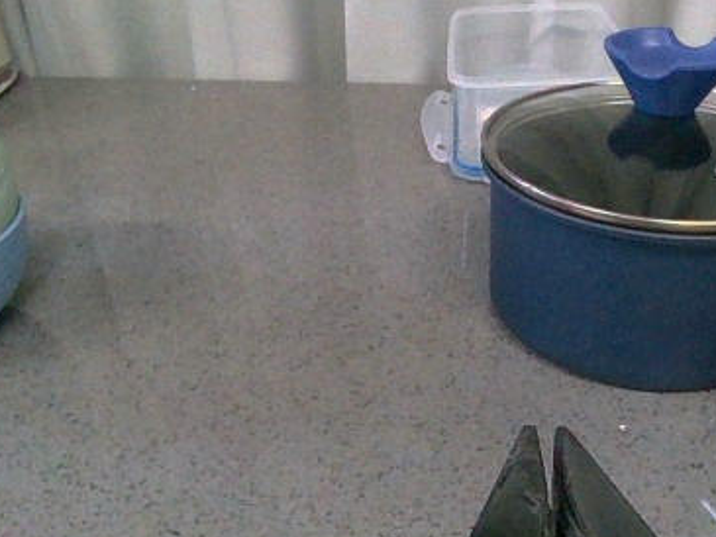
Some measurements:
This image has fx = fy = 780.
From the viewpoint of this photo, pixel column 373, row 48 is 28.9 in away.
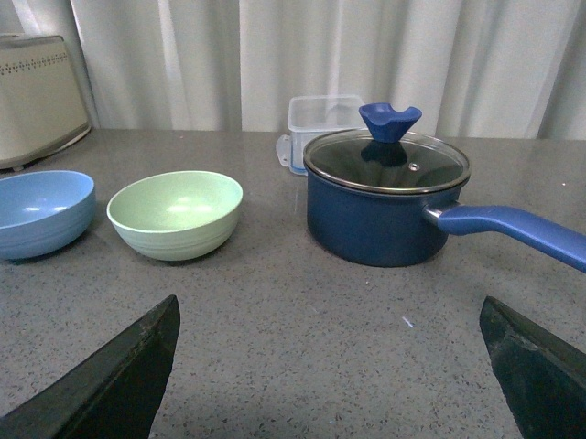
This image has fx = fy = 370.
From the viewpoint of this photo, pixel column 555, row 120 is 29.1 in away.
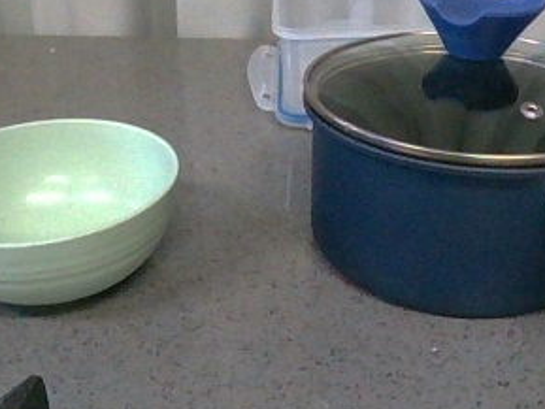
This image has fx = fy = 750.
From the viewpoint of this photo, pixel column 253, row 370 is 13.1 in away.
